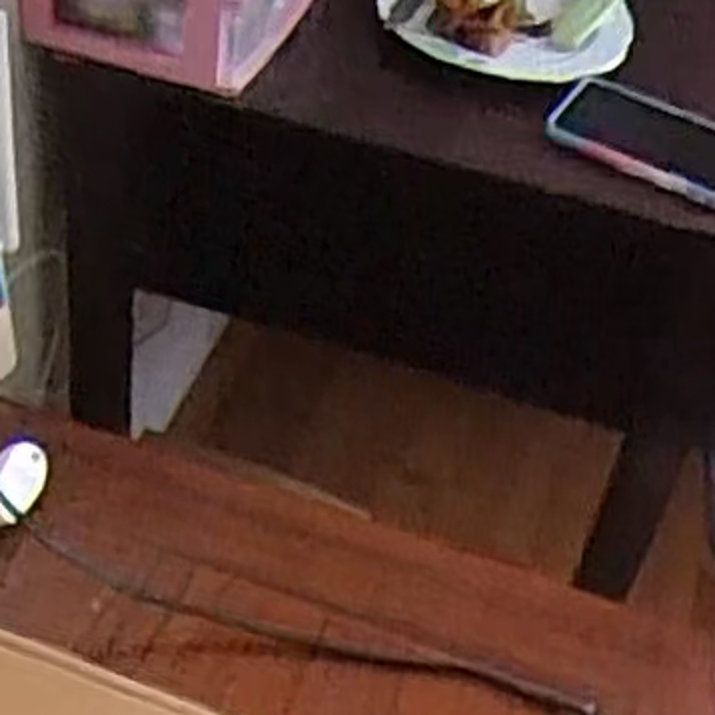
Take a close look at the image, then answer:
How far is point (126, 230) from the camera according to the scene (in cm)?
100.2

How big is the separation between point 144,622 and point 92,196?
1.257 feet

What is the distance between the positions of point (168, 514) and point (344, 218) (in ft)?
0.900

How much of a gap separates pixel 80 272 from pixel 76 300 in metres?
0.029

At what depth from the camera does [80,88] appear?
90.0 centimetres

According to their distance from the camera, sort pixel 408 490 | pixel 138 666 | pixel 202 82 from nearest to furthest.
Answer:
pixel 138 666, pixel 202 82, pixel 408 490

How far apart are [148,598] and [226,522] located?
73 mm

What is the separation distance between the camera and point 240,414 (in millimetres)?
1558

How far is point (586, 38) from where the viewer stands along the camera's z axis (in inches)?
38.47

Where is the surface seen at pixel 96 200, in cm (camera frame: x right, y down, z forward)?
(-20.0, -12.0, 98.7)

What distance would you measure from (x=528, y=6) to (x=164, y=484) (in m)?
0.475

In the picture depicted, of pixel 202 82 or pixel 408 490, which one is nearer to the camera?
pixel 202 82

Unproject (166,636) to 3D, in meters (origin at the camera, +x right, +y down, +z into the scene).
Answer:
(-0.105, 0.153, 0.723)

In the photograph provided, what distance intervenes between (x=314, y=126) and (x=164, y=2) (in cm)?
12.9

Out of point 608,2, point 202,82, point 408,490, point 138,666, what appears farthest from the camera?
point 408,490

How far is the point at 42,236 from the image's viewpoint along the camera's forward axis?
957 mm

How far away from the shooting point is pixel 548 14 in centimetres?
99.5

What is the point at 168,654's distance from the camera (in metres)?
0.724

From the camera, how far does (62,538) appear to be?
28.77 inches

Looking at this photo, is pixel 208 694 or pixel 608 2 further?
pixel 608 2

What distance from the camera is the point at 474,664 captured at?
0.735 m

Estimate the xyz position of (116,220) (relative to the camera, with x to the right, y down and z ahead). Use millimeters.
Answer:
(-186, -106, 995)

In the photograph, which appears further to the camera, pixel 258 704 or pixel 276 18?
pixel 276 18
